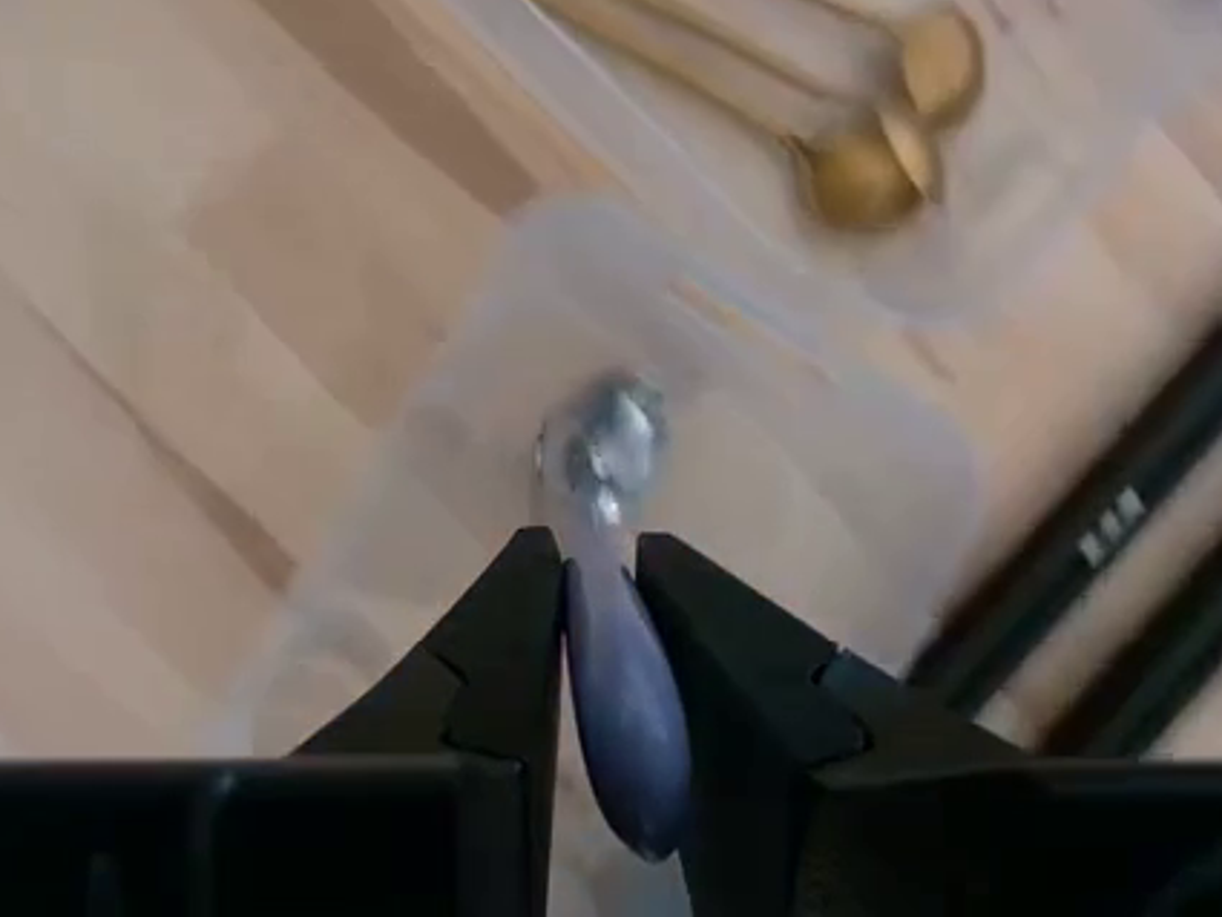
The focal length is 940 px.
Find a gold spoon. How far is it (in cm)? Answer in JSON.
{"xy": [935, 35], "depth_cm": 30.5}
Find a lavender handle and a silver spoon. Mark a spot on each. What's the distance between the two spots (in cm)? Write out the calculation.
Lavender handle: pixel (628, 702), depth ≈ 8.0 cm
Silver spoon: pixel (602, 441), depth ≈ 29.4 cm
Difference in the image plane ≈ 2.1 cm
Depth difference = 29.4 - 8.0 = 21.4 cm
Straight-line distance = √(difference in the image plane² + depth difference²) = √(2.1² + 21.4²) = 21.5 cm
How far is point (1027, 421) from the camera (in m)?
0.321
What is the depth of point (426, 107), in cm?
29.4
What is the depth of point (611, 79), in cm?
30.2
